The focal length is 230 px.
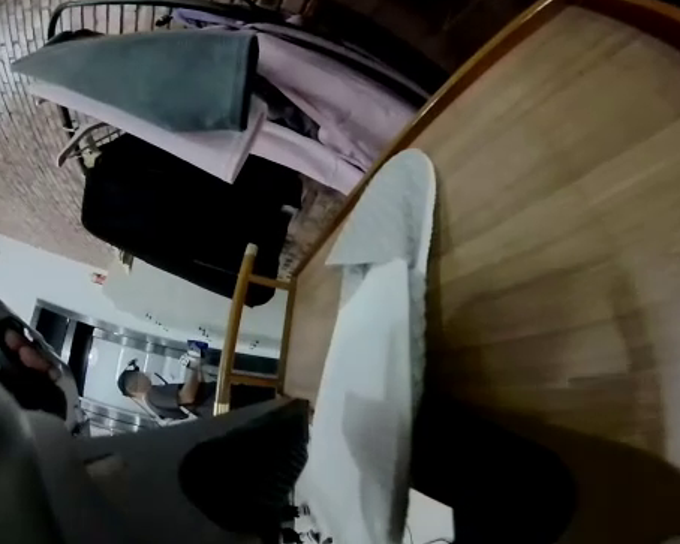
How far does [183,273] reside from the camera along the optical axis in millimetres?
572

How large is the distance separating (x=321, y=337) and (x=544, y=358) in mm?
287

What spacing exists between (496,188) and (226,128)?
29.5 centimetres

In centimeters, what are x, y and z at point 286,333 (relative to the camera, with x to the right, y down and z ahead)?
(-12.2, 13.7, 49.8)

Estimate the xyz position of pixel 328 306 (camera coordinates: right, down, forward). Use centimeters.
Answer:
(-1.7, 4.9, 32.3)

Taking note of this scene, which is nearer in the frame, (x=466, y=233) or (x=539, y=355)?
(x=539, y=355)

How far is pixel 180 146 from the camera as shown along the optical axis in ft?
0.91

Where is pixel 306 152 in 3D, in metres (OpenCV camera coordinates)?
(-0.067, -0.228, 0.411)

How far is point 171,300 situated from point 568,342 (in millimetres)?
1904

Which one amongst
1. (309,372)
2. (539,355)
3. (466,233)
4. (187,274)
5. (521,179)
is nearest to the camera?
(539,355)

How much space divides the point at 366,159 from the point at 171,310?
1.71m

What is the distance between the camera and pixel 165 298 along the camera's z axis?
4.699ft

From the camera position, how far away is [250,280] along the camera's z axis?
1.737 feet

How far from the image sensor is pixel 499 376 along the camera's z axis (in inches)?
3.22

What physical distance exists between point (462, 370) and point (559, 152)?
0.407ft

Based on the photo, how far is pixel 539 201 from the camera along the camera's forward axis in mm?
82

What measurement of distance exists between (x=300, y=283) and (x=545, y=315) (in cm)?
47.1

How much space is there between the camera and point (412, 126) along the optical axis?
0.657 feet

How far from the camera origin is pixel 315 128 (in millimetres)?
383

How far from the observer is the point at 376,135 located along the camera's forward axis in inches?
12.31

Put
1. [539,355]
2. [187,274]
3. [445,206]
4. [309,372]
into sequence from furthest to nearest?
[187,274]
[309,372]
[445,206]
[539,355]

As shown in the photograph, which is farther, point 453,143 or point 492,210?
point 453,143

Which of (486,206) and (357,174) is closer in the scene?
(486,206)
